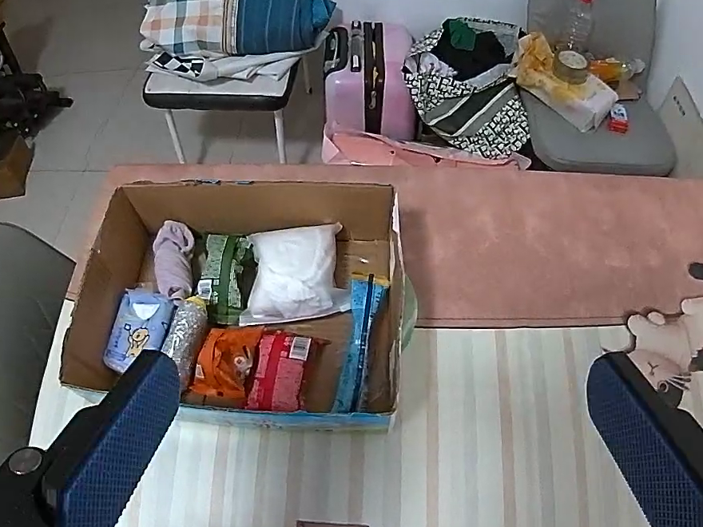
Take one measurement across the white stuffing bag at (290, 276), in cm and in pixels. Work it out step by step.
Actual span ≈ 10.1 cm
Endpoints: (285, 229), (296, 320)
Span in pixels = √((296 − 285)² + (320 − 229)²) = 92 px
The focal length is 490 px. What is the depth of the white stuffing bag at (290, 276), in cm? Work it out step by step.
Distance from the camera = focal length × actual span / span in pixels = 490 × 10.1 / 92 = 53.8 cm
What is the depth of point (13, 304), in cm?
51.6
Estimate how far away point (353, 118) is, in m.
1.212
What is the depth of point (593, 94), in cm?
110.9
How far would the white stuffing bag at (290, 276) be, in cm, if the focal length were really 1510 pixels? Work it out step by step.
Distance from the camera = focal length × actual span / span in pixels = 1510 × 10.1 / 92 = 165.8 cm
